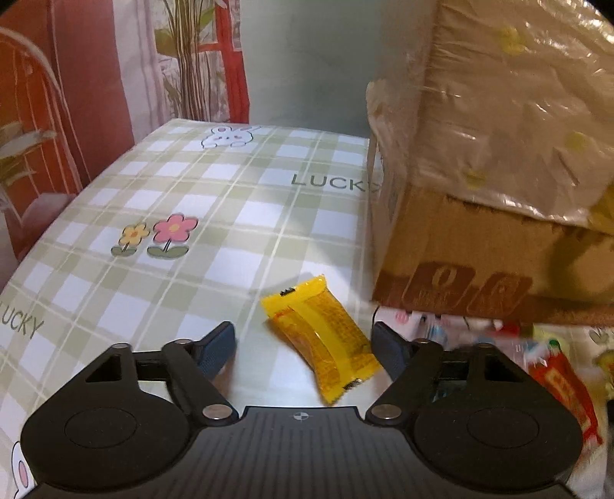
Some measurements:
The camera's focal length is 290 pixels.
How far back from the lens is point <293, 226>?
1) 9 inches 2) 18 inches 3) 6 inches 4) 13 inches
1

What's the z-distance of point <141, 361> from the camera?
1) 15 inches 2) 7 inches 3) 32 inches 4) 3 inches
4

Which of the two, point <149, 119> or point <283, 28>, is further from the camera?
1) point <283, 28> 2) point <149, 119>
1

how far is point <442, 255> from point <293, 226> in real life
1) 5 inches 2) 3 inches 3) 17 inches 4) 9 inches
1

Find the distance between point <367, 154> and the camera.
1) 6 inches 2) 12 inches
2

